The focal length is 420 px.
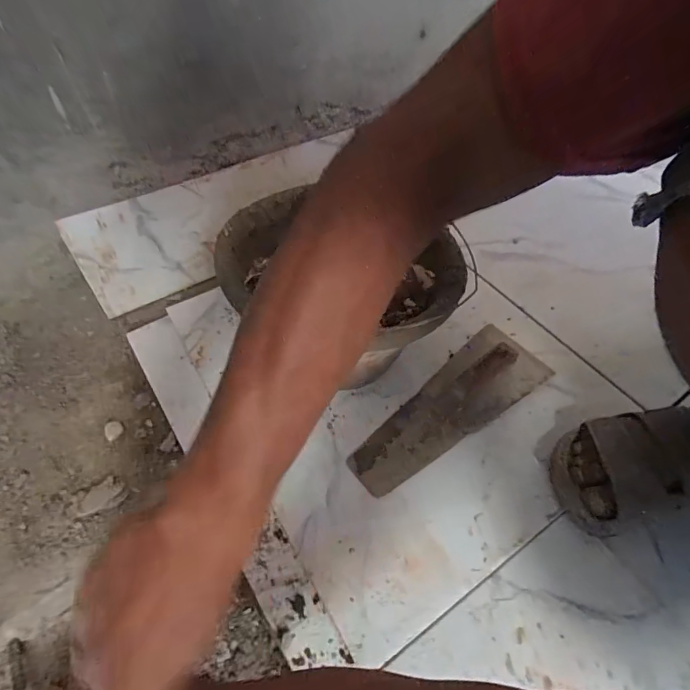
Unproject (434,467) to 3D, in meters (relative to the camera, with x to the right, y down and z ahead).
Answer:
(0.099, 0.137, 0.473)

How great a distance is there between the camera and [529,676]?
0.367m

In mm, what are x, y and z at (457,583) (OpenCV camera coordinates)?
(109, 229, 408)

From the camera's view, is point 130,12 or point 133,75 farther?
point 133,75

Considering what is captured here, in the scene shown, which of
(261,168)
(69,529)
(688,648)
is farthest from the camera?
(261,168)

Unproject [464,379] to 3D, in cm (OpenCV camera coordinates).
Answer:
(13.8, 4.0, 48.9)

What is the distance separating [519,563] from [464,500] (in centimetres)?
7.6

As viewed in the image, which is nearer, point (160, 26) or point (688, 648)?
point (688, 648)

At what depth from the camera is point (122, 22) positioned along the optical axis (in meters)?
0.481

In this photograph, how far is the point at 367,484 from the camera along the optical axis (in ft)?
1.494

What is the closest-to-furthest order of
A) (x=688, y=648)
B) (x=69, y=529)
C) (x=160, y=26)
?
(x=688, y=648) < (x=69, y=529) < (x=160, y=26)

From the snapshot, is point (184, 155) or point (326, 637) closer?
point (326, 637)

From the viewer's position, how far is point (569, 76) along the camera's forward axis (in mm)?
211

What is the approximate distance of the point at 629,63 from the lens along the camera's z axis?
0.209m

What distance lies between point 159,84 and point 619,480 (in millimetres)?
717

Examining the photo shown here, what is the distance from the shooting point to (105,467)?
50.1 centimetres

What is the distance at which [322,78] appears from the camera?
2.164 feet

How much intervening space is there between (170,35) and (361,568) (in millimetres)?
642

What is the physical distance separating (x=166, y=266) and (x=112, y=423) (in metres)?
0.256

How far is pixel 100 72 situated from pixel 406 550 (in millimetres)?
633

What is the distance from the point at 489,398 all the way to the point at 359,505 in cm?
20.5

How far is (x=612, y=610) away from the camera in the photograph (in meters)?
0.400

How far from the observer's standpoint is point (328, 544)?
42.7 centimetres
